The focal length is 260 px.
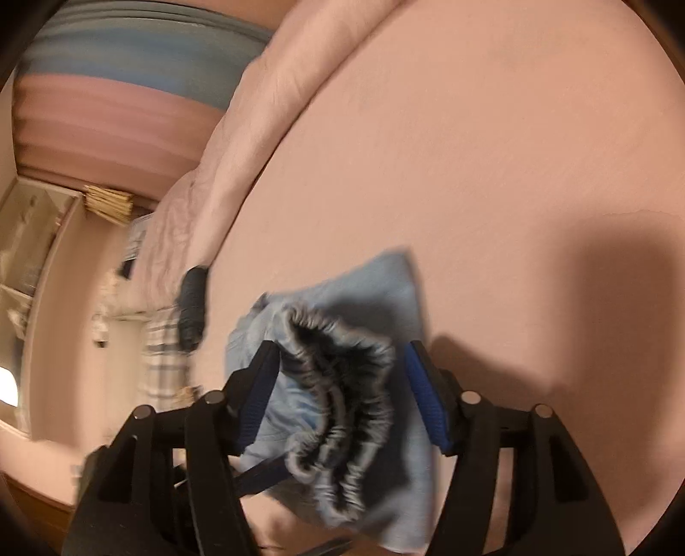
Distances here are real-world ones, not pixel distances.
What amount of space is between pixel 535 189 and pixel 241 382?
0.15 meters

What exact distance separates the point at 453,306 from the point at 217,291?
61.1 centimetres

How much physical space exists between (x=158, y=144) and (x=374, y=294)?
5.138 feet

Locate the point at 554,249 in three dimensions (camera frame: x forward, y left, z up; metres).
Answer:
(0.086, -0.091, 0.013)

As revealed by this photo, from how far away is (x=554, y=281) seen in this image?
85mm

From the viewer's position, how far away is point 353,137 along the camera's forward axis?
239 millimetres

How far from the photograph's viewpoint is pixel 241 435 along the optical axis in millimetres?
66

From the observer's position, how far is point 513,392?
89 millimetres

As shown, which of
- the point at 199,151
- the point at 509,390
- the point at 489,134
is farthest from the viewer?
the point at 199,151

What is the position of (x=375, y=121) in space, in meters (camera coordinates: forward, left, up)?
(0.213, -0.030, 0.148)

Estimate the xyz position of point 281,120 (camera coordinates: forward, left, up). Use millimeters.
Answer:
(387, 107, 277)

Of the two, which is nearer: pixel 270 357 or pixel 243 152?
pixel 270 357

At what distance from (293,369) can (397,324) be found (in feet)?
0.21

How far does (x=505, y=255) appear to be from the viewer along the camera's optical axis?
0.347 ft

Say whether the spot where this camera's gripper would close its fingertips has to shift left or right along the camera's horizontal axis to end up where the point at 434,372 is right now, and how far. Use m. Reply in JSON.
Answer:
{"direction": "right", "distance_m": 0.033}

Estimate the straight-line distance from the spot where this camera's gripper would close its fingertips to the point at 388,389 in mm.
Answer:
37

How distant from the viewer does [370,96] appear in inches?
8.99

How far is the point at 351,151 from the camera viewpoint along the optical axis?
9.28 inches

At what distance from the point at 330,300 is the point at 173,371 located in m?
0.89

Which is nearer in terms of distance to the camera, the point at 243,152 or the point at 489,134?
the point at 489,134

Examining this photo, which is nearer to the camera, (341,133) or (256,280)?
(341,133)

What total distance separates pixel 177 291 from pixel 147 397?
0.46m

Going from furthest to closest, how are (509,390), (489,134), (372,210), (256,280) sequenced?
(256,280) → (372,210) → (489,134) → (509,390)

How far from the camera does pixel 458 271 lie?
0.13 metres

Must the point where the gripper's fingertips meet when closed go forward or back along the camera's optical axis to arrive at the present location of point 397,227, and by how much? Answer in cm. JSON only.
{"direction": "forward", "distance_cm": 3.9}

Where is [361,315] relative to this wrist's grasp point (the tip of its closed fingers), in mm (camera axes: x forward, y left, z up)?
(36, -10, 14)

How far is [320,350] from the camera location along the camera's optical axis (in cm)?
12.9
